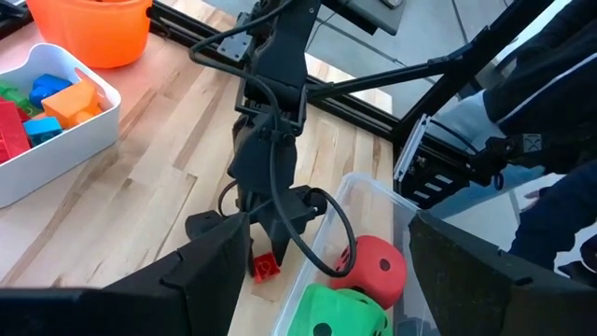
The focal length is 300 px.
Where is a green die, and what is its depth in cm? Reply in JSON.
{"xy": [332, 315], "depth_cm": 29.2}
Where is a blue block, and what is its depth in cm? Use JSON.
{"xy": [42, 129], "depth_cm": 35.2}
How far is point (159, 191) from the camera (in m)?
0.435
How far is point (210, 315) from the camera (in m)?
0.072
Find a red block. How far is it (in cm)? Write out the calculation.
Pixel: (264, 262)
Endpoints: (259, 256), (268, 278)
Span in the image = sqrt((268 - 259)**2 + (278 - 256)**2) = 24 px
True span ~ 3.4 cm
Distance from the camera = focal length * true span / span in the image = 300 * 3.4 / 24 = 42.5 cm
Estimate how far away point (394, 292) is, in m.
0.397
